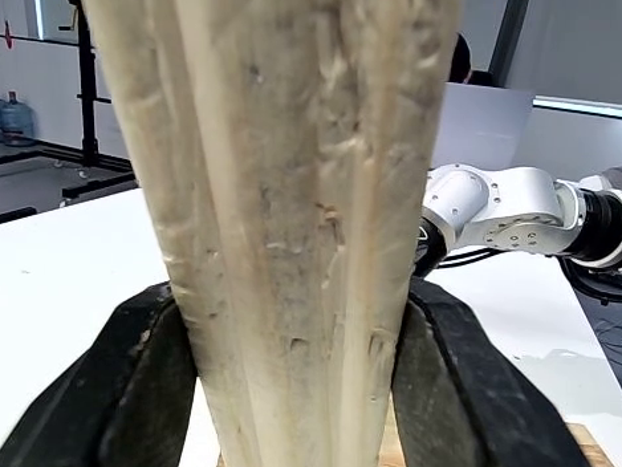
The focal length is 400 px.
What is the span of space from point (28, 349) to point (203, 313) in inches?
11.62

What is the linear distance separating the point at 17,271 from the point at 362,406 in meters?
0.40

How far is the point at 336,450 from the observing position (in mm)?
91

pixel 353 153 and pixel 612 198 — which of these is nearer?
pixel 353 153

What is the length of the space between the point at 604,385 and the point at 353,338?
38.9 centimetres

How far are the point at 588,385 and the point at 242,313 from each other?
39.2cm

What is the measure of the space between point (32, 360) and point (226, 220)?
301 millimetres

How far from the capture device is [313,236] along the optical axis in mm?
62

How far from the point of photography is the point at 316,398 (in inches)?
3.19

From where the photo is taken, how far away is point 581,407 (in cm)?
32.2

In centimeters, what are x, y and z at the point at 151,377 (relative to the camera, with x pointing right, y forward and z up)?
(-2.5, 6.3, -2.3)

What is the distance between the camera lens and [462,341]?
0.07 meters

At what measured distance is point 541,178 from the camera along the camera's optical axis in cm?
33.9

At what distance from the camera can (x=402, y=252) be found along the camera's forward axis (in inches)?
2.54

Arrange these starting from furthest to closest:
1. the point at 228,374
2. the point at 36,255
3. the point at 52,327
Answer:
the point at 36,255, the point at 52,327, the point at 228,374

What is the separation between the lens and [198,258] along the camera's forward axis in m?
0.07

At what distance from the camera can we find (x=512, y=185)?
13.35 inches

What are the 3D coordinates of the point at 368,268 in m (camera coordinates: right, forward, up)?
(0.009, 0.065, -0.006)

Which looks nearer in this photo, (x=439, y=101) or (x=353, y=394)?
(x=439, y=101)

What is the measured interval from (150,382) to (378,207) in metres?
0.04

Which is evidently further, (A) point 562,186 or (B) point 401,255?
(A) point 562,186

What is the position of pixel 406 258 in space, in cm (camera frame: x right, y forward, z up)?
(1.6, 6.6, -0.4)

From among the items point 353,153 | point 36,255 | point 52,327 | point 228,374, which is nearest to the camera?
point 353,153
